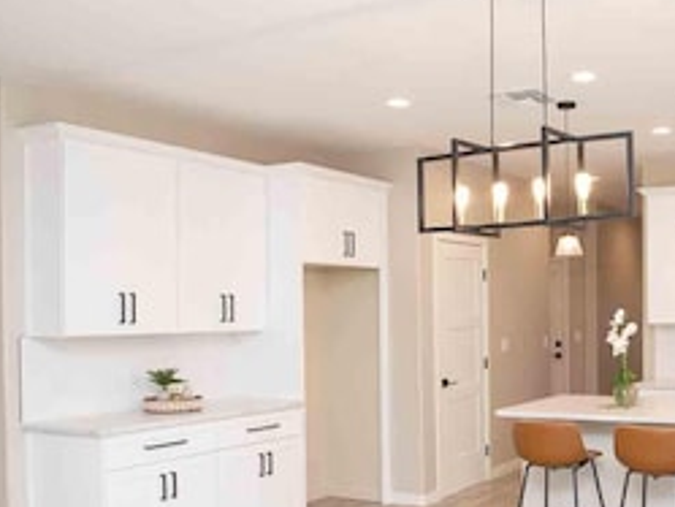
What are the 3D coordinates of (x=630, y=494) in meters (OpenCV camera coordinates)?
(1.68, 1.39, 4.75)

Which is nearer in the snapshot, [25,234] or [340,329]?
[25,234]

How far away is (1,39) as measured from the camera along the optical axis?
454cm

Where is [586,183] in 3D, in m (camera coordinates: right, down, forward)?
(1.09, -0.31, 3.75)

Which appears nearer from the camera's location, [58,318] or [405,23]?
[405,23]

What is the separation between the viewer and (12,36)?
4.50 m

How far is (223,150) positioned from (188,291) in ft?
4.09

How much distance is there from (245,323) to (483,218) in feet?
8.37

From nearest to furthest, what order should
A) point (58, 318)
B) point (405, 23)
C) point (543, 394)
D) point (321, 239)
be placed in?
point (405, 23) < point (58, 318) < point (321, 239) < point (543, 394)

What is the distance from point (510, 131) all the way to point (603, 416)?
2.35 m

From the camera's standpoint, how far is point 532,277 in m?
8.18

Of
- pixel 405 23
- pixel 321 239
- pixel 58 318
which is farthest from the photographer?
pixel 321 239

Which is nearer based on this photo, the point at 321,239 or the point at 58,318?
the point at 58,318

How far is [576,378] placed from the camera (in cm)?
953

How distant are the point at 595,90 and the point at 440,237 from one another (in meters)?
2.23

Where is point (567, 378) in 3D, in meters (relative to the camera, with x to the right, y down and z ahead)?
(2.55, 1.38, 9.38)

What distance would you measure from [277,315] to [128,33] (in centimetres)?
231

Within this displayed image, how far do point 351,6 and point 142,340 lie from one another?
2.82 m

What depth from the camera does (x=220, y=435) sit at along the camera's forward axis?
540cm

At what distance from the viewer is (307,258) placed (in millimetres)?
6169

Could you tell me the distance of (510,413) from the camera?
16.1 feet

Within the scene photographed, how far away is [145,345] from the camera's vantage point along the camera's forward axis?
19.1ft

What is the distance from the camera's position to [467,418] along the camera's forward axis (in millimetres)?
7137
